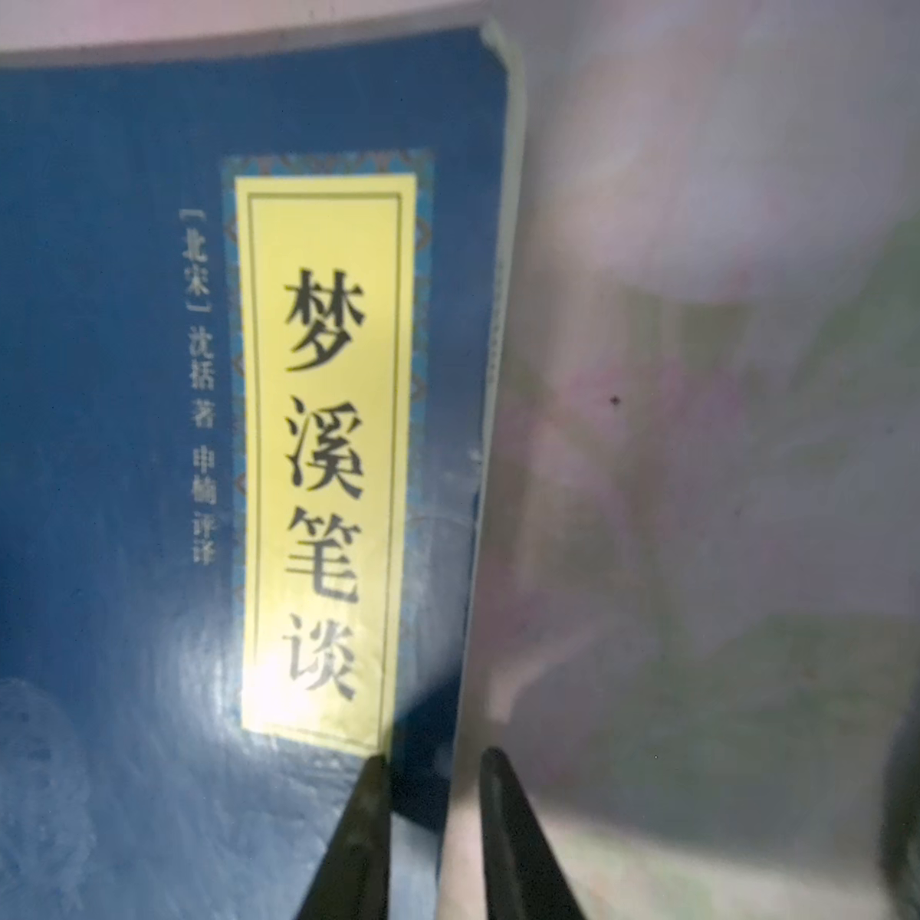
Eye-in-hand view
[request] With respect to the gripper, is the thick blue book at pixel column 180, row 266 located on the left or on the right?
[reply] The answer is left.
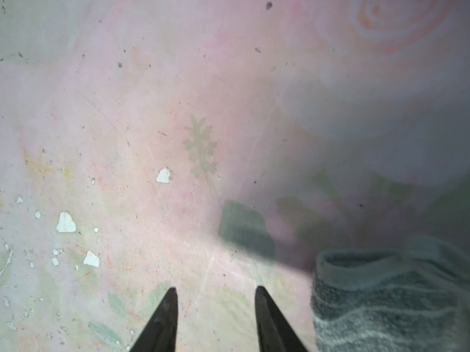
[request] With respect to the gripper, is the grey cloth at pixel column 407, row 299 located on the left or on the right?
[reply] The answer is right.
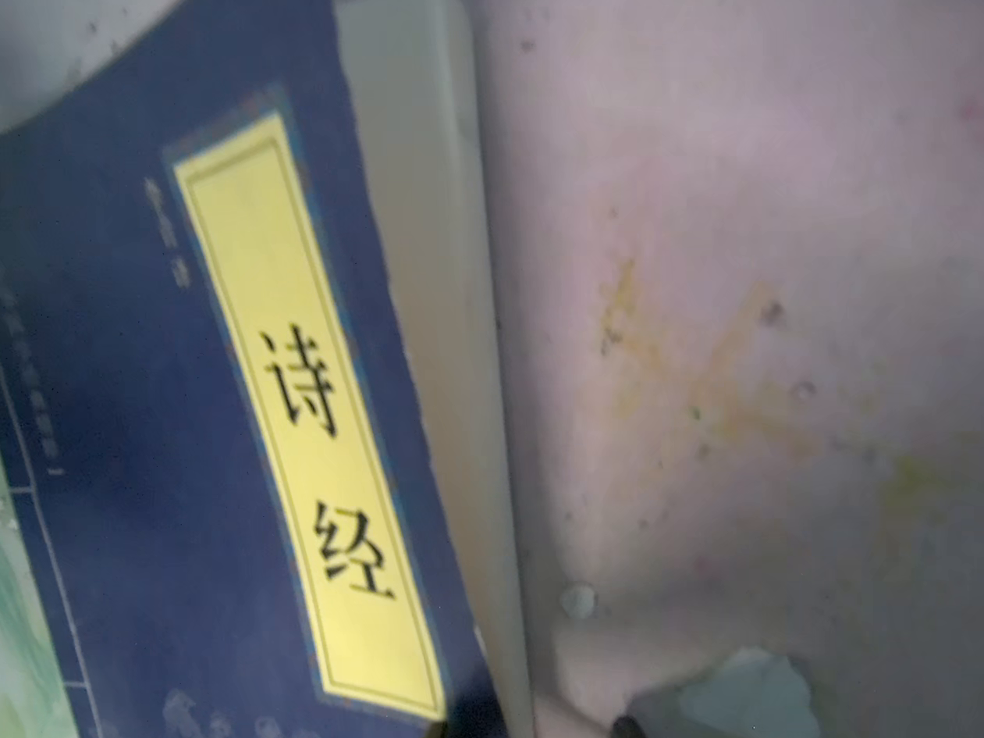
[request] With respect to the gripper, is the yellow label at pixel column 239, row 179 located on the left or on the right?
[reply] The answer is left.
